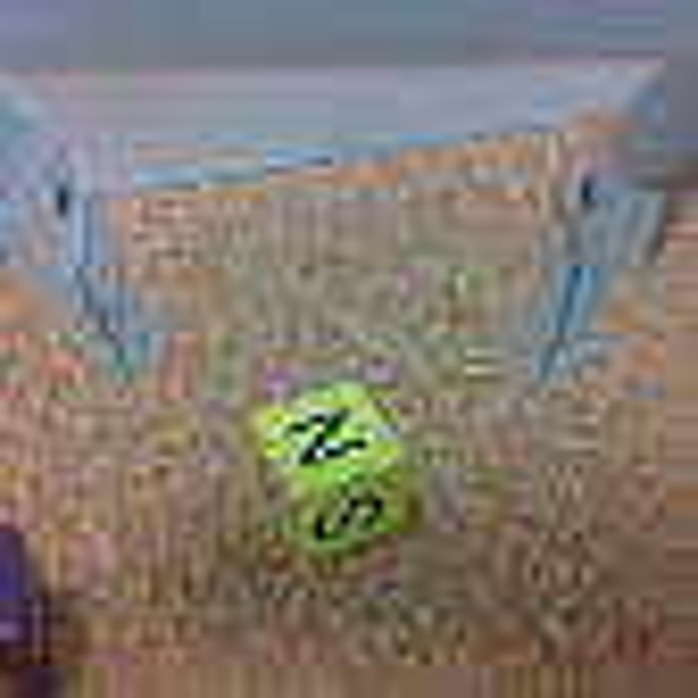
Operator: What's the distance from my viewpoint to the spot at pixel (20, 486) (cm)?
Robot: Roughly 29.3 cm.
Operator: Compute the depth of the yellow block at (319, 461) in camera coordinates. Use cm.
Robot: 25.4 cm.
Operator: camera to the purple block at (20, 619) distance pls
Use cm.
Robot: Roughly 22.3 cm.
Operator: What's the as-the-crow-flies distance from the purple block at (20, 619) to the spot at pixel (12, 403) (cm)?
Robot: They're about 11.5 cm apart.
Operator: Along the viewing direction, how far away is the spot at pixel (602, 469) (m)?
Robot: The spot at pixel (602, 469) sits about 0.300 m away.
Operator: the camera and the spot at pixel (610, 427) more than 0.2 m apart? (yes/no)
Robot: Yes
